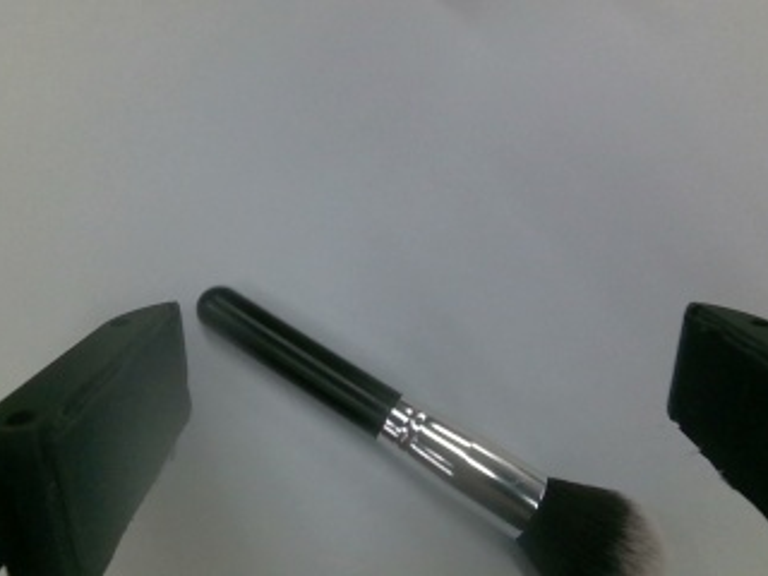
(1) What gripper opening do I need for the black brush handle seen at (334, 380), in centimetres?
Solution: Something like 1.5 centimetres.
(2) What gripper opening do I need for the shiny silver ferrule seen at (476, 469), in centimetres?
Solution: Something like 1.6 centimetres.
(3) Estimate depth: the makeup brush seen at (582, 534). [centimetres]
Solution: 14.3 centimetres, roughly.
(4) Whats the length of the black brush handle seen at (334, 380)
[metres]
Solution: It measures roughly 0.076 metres.
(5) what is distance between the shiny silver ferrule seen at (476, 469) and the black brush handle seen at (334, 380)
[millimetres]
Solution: approx 52 millimetres
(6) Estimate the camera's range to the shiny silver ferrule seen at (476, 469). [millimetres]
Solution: It's roughly 156 millimetres from the lens.
